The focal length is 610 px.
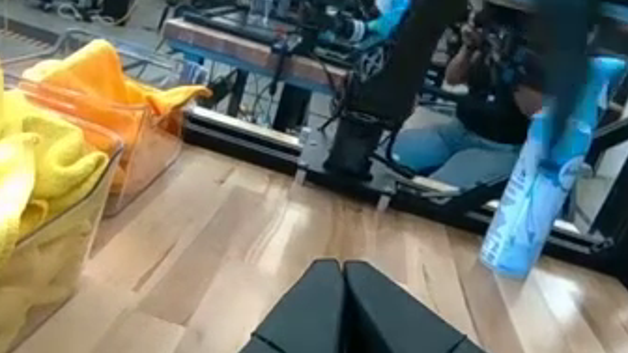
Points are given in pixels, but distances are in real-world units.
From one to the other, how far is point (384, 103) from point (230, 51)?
4.094 ft

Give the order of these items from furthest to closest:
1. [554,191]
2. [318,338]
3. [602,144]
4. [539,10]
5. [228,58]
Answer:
1. [228,58]
2. [602,144]
3. [554,191]
4. [539,10]
5. [318,338]

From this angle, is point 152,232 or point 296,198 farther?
point 296,198

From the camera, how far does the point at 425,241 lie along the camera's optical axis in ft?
2.274

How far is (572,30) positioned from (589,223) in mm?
618

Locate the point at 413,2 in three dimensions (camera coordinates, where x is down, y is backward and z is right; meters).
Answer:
(-0.174, -0.614, 0.100)

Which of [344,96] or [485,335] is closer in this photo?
[485,335]

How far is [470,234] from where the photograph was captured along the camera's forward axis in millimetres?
764

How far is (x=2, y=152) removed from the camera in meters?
0.310

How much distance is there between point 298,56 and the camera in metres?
1.871

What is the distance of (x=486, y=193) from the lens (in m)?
0.763

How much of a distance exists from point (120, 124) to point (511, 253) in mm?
427

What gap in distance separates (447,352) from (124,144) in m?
0.470

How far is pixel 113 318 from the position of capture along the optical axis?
394 mm

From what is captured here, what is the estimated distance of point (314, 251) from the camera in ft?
1.916

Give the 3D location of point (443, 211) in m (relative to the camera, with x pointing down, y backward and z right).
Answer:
(0.045, -0.771, 0.163)

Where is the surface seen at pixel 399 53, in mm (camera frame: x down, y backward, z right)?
(-133, -658, 91)

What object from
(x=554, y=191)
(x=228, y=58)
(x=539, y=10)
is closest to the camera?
(x=539, y=10)

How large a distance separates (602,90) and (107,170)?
483mm

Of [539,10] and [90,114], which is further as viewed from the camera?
[90,114]

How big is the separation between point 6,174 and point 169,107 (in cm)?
30.1

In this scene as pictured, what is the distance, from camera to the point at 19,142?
1.074ft

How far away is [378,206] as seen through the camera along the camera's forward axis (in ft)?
2.485
